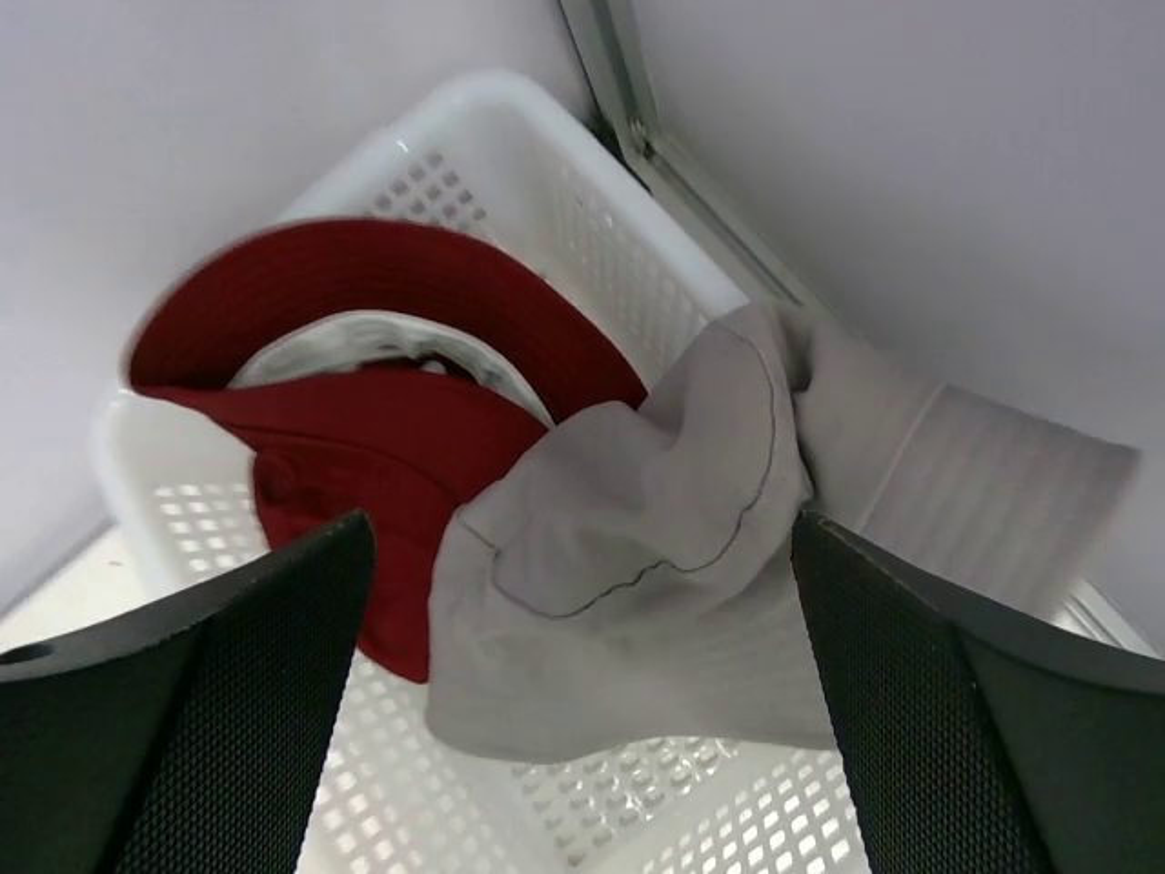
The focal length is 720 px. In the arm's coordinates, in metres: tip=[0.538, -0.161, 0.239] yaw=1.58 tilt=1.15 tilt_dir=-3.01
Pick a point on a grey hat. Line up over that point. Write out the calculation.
Grey hat: at (628, 567)
Going straight down, the gripper lands at: (661, 559)
Offset right in the image ≈ -0.012 m
Offset up in the image ≈ -0.002 m
Image right, in the arm's axes = (cos(yaw), sin(yaw)) = (cos(1.58), sin(1.58)) = (-0.009, 1.000)
Image up, in the arm's axes = (-sin(yaw), cos(yaw)) = (-1.000, -0.009)
Move = offset right × image right + offset up × image up = -0.012 × (-0.009, 1.000) + (-0.002) × (-1.000, -0.009) = (0.002, -0.012) m
New position = tip + move = (0.538, -0.161) + (0.002, -0.012) = (0.540, -0.173) m
Distance to move = √(0.002² + (-0.012)²) = 0.012 m
Lined up already (within 0.02 m)? 0.012 < 0.02, so yes
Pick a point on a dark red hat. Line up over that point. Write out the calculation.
Dark red hat: at (366, 426)
Going straight down, the gripper lands at: (661, 559)
Offset right in the image ≈ -0.141 m
Offset up in the image ≈ 0.067 m
Image right, in the arm's axes = (cos(yaw), sin(yaw)) = (cos(1.58), sin(1.58)) = (-0.009, 1.000)
Image up, in the arm's axes = (-sin(yaw), cos(yaw)) = (-1.000, -0.009)
Move = offset right × image right + offset up × image up = -0.141 × (-0.009, 1.000) + 0.067 × (-1.000, -0.009) = (-0.066, -0.142) m
New position = tip + move = (0.538, -0.161) + (-0.066, -0.142) = (0.472, -0.303) m
Distance to move = √((-0.066)² + (-0.142)²) = 0.157 m
Lined up already (within 0.02 m)? 0.157 ≥ 0.02, so no
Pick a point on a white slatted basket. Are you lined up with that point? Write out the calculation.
White slatted basket: at (492, 128)
Going straight down, the gripper lands at: (661, 559)
Offset right in the image ≈ -0.076 m
Offset up in the image ≈ 0.199 m
Image right, in the arm's axes = (cos(yaw), sin(yaw)) = (cos(1.58), sin(1.58)) = (-0.009, 1.000)
Image up, in the arm's axes = (-sin(yaw), cos(yaw)) = (-1.000, -0.009)
Move = offset right × image right + offset up × image up = -0.076 × (-0.009, 1.000) + 0.199 × (-1.000, -0.009) = (-0.198, -0.078) m
New position = tip + move = (0.538, -0.161) + (-0.198, -0.078) = (0.340, -0.239) m
Distance to move = √((-0.198)² + (-0.078)²) = 0.213 m
Lined up (within 0.02 m)? 0.213 ≥ 0.02, so no
